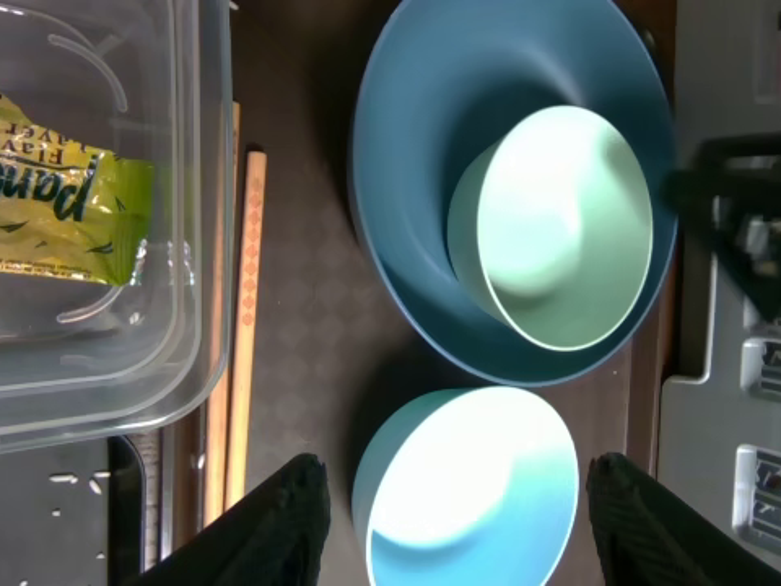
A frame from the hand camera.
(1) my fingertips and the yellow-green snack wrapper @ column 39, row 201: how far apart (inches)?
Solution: 6.2 in.
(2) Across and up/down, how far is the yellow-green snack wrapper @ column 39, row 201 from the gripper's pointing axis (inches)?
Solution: 5.1 in left, then 1.1 in up.
